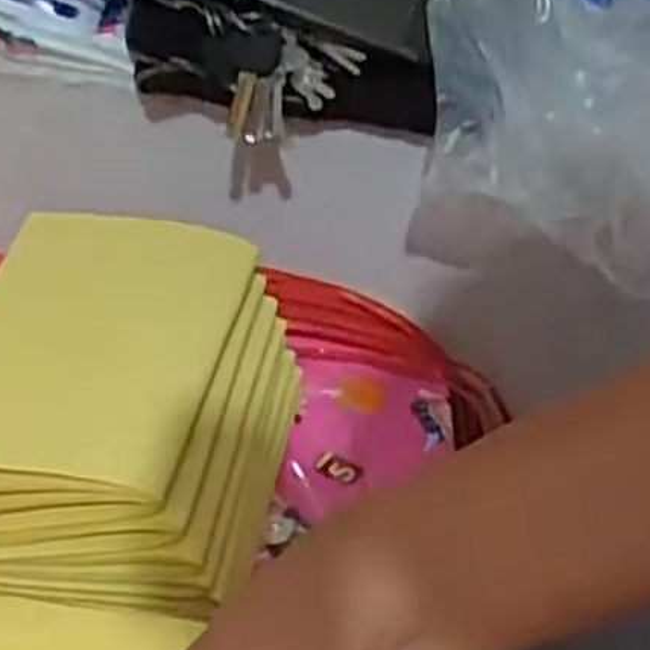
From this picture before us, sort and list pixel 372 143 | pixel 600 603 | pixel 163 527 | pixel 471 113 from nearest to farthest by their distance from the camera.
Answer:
pixel 600 603 → pixel 163 527 → pixel 471 113 → pixel 372 143

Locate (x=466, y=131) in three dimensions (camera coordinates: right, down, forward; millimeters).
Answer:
(68, -93, 517)

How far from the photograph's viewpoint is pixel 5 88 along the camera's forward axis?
0.580 metres

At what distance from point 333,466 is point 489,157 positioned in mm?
176

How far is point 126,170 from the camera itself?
595mm

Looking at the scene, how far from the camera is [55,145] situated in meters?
0.594

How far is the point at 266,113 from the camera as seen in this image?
20.27 inches

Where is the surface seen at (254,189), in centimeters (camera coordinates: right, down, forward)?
(-3.9, -7.5, 59.5)

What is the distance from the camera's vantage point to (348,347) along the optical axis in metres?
0.608

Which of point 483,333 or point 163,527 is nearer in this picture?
point 163,527

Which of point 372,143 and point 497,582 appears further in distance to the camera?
point 372,143

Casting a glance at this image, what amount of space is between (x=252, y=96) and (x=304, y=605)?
0.277 meters

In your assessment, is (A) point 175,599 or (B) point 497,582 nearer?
(B) point 497,582

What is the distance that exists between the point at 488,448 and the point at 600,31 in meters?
0.270

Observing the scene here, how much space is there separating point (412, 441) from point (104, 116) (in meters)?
0.240

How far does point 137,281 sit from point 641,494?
1.023ft

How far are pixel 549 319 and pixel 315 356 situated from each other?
0.131 m

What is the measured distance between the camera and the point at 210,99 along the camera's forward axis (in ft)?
1.804

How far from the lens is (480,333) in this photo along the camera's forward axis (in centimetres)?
64.3

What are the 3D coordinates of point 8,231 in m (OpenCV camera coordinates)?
(-0.193, -0.057, 0.650)

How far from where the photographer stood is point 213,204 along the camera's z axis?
24.10 inches

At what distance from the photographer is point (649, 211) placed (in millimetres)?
514

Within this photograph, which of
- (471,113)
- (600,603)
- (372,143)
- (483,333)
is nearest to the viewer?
(600,603)
